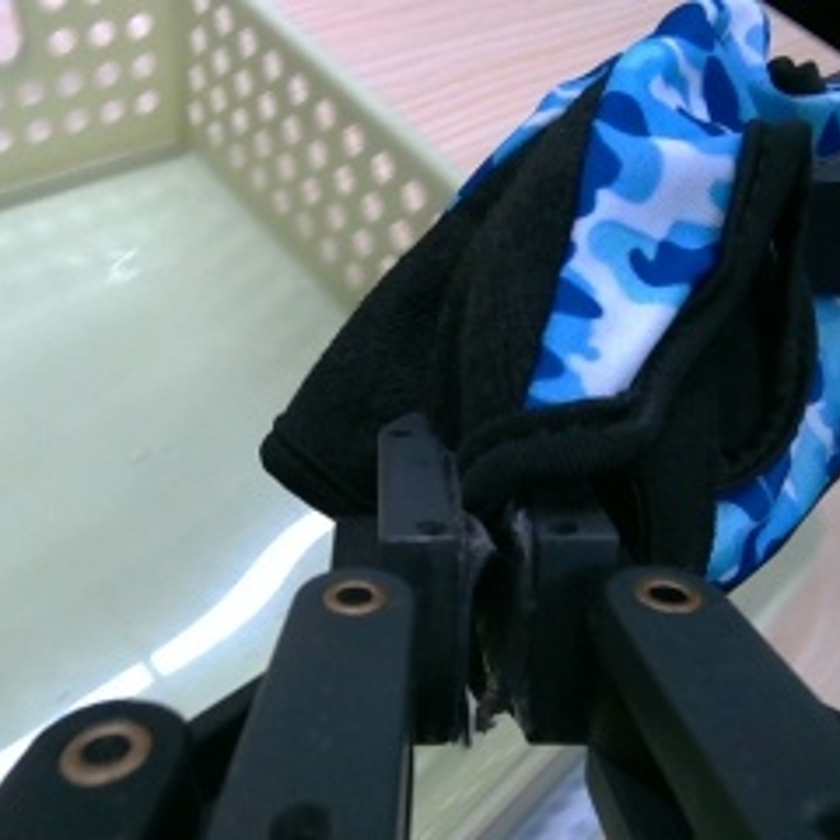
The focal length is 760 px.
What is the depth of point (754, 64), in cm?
10.0
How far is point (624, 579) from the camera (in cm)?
7.0
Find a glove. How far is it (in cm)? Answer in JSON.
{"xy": [610, 341], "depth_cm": 9.2}
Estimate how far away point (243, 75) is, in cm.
28.1
